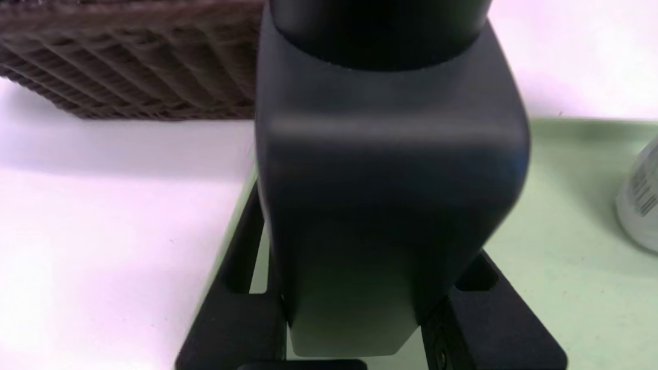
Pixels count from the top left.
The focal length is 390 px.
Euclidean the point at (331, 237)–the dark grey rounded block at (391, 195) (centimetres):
1.3
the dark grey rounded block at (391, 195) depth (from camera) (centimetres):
5.3
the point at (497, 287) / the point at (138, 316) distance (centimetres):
16.1
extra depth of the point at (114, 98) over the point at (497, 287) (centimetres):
14.6
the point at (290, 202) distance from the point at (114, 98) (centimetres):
22.8
